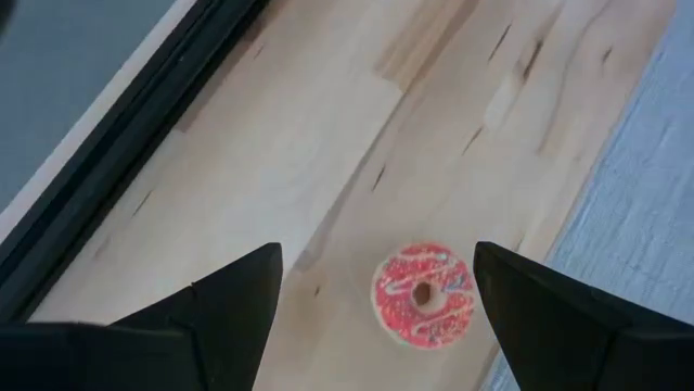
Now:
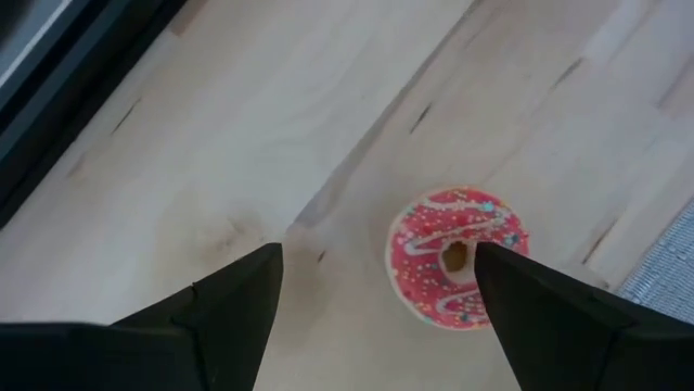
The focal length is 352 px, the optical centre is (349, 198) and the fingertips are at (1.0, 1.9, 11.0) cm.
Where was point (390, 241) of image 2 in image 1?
[375, 285]
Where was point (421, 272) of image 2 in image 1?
[399, 307]
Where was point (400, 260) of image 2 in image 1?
[383, 298]
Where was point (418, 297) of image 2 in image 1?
[397, 325]
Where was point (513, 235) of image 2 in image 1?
[461, 275]
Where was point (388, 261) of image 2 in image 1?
[374, 299]
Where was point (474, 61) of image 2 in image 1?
[410, 135]
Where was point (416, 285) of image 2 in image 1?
[396, 316]
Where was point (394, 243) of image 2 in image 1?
[377, 287]
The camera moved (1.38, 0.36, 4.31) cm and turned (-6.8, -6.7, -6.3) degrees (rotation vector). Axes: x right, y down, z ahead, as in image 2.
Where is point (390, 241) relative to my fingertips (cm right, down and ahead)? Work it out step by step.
Same point in image 1: (375, 285)
Lens distortion: small
Corrected for the turn = (375, 285) rotated by (6.8, 6.7, 6.3) degrees = (408, 247)
Parallax in x = 408 - 390 = 18 px
Pixels from centre = 408 - 349 = 59 px
Depth = (focal length · move right - pixels from centre · move ahead) / parallax = (352 · 1.38 - 59 · 4.31) / 18 = (485.76 - 254.29) / 18 = 231.47 / 18 = 12.9 cm
Right of the camera = (x - centre x) · depth / focal length = (390 - 349) · 12.9 / 352 = 1.5 cm
Down from the camera = (y - centre y) · depth / focal length = (241 - 198) · 12.9 / 352 = 1.6 cm
Offset = (right, down, depth) - fingertips = (1.5, 1.6, 12.9) - (1.0, 1.9, 11.0) = (0.5, -0.3, 1.9) cm
Between the fingers? no
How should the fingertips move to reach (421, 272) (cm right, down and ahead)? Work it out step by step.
Same point in image 1: (399, 307)
Lens distortion: small, but the point shifts too little to triangulate reliably
Estimated depth ≈ 12.8 cm
Right of the camera = (x - centre x) · depth / focal length = (421 - 349) · 12.8 / 352 = 2.6 cm
Down from the camera = (y - centre y) · depth / focal length = (272 - 198) · 12.8 / 352 = 2.7 cm
Offset = (right, down, depth) - fingertips = (2.6, 2.7, 12.8) - (1.0, 1.9, 11.0) = (1.6, 0.8, 1.8) cm
Between the fingers? maybe
